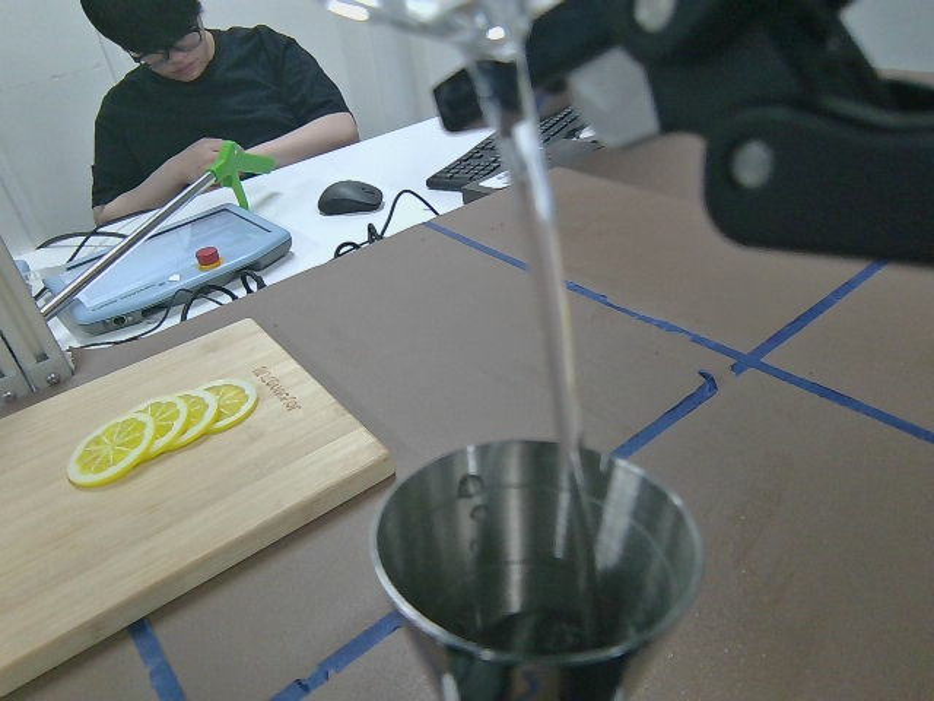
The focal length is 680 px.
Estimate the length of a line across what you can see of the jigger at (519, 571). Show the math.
Actual size ≈ 8.5 cm
Edge pixels: (377, 571), (701, 571)
Size in the image = 701 - 377 = 324 px
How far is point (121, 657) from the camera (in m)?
0.333
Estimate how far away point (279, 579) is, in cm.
36.2
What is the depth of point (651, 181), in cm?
76.9
